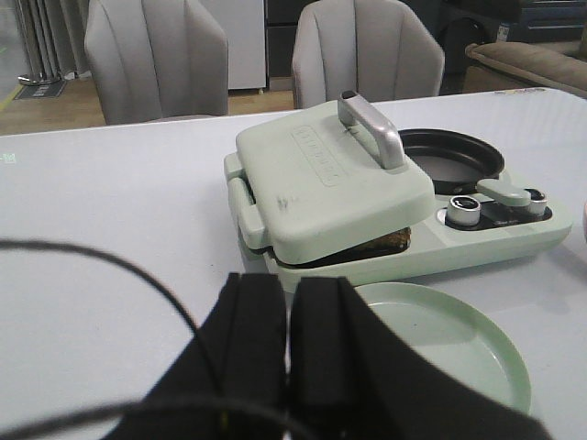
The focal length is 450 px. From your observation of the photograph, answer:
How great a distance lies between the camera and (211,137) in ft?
2.74

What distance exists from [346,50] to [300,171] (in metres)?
1.04

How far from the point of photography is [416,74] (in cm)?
139.2

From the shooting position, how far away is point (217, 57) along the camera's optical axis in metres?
1.62

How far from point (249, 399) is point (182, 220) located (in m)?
0.54

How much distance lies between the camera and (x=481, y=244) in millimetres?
463

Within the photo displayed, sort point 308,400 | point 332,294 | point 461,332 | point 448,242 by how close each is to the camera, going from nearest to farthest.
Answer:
point 308,400, point 332,294, point 461,332, point 448,242

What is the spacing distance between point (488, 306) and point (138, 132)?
668mm

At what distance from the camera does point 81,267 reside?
51.2 cm

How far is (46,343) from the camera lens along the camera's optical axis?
41.8cm

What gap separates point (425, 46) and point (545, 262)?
39.33 inches

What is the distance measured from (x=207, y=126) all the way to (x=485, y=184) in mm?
555

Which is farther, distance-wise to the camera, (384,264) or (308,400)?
(384,264)

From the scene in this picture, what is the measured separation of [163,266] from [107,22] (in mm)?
1275

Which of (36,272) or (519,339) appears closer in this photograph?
(519,339)

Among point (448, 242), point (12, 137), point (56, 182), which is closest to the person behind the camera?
point (448, 242)

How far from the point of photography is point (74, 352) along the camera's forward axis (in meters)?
0.41

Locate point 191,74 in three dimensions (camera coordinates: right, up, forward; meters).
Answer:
(-0.383, 0.465, 1.680)

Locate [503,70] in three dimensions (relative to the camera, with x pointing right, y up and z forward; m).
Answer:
(0.787, 0.488, 1.709)

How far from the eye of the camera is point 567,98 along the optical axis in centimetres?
103.5

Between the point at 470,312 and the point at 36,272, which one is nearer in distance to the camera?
the point at 470,312

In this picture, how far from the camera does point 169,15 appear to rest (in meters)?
1.60

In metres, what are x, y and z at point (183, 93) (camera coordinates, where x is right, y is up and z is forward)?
(-0.417, 0.403, 1.707)
